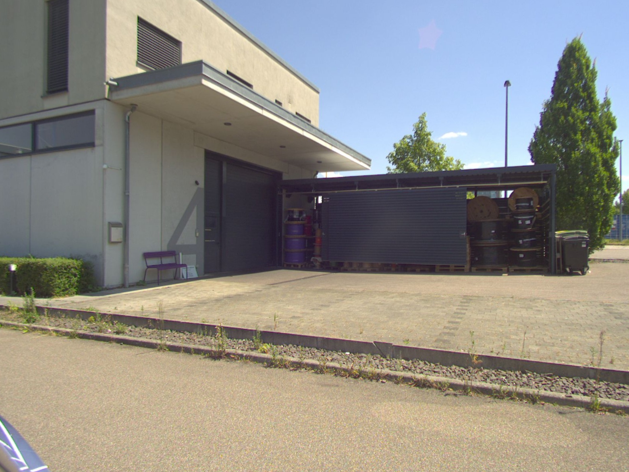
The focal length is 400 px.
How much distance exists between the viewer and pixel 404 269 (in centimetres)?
1610

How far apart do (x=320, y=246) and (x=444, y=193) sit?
5.88m

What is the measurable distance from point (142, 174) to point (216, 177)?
142 inches

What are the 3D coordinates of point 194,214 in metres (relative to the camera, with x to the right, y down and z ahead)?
(-3.87, -0.67, 13.07)

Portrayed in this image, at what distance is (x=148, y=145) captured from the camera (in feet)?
37.5

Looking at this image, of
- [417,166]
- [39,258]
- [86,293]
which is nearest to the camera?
[86,293]

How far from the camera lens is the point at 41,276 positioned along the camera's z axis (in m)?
9.29

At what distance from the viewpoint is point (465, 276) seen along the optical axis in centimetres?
1356

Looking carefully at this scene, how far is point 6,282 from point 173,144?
5.51 m

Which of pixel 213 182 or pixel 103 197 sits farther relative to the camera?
pixel 213 182

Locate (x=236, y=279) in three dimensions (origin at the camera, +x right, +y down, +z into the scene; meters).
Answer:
(-2.44, 1.35, 12.72)

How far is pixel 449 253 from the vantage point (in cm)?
1427

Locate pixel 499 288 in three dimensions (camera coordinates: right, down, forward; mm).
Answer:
(4617, 1271, 9916)

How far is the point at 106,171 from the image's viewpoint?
1028 centimetres

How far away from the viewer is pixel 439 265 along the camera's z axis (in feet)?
47.4

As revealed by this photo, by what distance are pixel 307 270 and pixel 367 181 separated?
14.4ft

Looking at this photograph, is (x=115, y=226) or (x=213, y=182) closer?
(x=115, y=226)

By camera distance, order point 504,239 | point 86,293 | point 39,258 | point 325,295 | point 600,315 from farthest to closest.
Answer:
point 504,239 → point 39,258 → point 86,293 → point 325,295 → point 600,315

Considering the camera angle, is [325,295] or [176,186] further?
[176,186]

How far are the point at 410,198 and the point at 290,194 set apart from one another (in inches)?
203

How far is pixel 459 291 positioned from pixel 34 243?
11483 mm

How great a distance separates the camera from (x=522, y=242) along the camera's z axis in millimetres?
13672

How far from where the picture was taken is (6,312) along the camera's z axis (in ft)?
25.7
